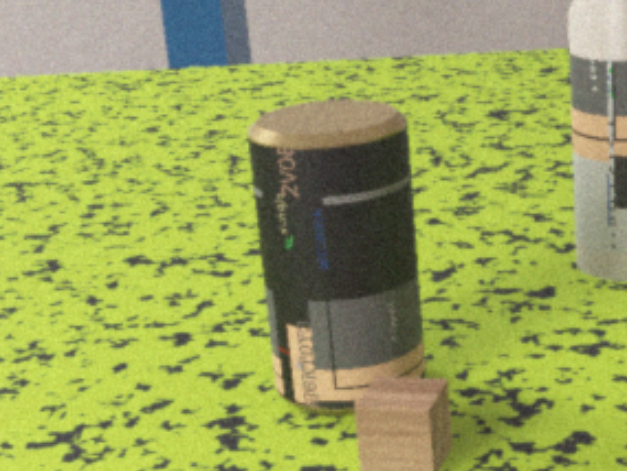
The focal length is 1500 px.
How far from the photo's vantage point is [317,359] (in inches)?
24.44

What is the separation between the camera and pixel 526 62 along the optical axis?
127.7 cm

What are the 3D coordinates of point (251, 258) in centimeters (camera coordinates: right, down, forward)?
(-3.4, 1.3, 84.2)

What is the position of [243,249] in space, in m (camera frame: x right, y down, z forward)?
(-0.040, 0.008, 0.858)

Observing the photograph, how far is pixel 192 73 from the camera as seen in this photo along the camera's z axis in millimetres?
1349

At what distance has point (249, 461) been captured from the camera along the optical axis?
598mm

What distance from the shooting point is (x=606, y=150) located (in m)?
0.74

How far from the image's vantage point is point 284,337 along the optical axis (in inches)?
24.73

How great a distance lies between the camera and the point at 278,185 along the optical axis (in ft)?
1.98

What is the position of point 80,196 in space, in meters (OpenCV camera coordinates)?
(-0.151, -0.025, 0.994)

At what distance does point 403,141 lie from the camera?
611 mm

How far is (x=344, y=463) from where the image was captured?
58.8cm

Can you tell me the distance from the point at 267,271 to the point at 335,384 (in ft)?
0.18
